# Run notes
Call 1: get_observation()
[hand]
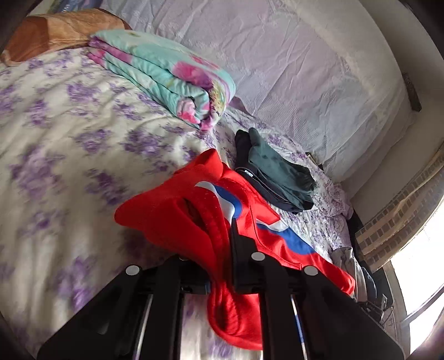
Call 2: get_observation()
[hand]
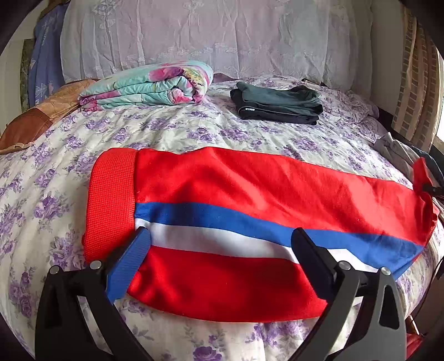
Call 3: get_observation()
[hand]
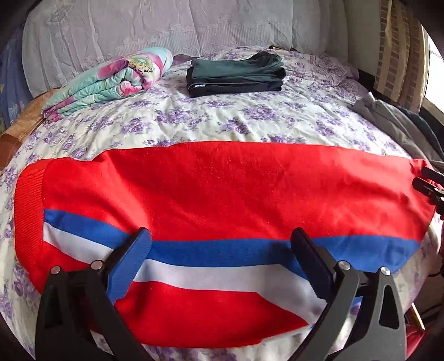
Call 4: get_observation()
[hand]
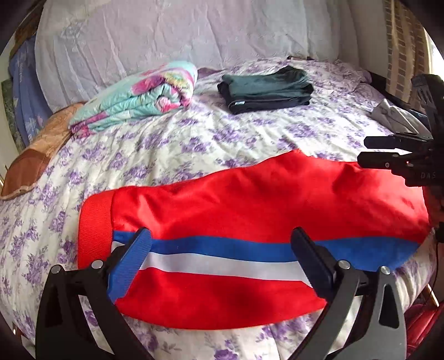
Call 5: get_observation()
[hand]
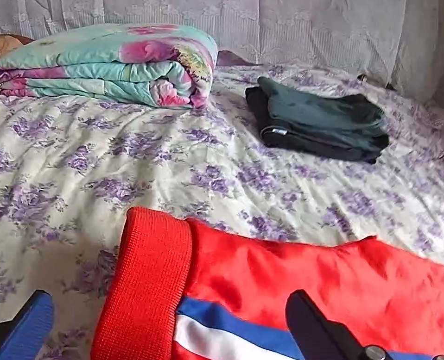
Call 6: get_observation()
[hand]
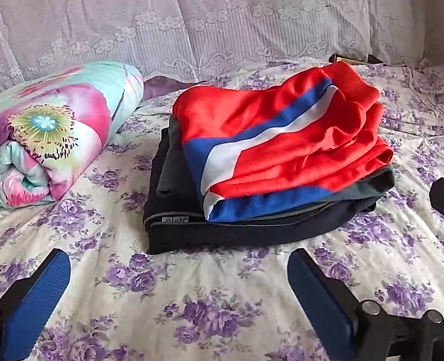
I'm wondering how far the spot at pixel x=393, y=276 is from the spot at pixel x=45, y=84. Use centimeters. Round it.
58 cm
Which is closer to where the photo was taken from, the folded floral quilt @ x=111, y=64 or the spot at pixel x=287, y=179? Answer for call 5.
The spot at pixel x=287, y=179
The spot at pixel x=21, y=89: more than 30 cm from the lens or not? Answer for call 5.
Yep
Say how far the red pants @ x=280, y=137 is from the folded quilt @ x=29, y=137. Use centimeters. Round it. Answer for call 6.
27 cm
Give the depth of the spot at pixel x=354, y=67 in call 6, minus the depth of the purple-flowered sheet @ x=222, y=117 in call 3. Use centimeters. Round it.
26 cm
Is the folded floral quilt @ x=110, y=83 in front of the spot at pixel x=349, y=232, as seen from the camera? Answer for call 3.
Nope
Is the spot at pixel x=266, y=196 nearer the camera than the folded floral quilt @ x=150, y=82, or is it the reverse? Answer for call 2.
The spot at pixel x=266, y=196
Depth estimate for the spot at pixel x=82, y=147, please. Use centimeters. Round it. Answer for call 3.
20 cm
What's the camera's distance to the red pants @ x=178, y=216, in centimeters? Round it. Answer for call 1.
9 cm
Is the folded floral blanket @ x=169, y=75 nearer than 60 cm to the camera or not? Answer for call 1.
Yep
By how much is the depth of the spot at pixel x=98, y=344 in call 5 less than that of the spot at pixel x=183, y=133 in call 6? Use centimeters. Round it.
17 cm
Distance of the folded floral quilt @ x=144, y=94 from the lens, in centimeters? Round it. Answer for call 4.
40 cm
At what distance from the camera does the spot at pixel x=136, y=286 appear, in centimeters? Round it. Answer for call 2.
8 cm
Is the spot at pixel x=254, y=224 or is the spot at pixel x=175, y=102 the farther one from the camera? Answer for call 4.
The spot at pixel x=175, y=102
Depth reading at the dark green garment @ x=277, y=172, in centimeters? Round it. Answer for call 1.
46 cm
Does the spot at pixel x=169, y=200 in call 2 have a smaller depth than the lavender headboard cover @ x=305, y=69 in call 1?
Yep
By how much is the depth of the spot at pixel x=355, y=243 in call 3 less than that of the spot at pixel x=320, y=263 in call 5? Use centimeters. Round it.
10 cm
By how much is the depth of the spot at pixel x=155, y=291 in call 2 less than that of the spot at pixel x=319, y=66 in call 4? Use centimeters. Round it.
54 cm
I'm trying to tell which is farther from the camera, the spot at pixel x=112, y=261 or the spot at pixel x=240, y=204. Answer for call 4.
The spot at pixel x=240, y=204
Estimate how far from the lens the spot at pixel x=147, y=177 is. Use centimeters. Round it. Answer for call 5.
28 cm
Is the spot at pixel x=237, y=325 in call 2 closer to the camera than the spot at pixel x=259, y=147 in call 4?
Yep
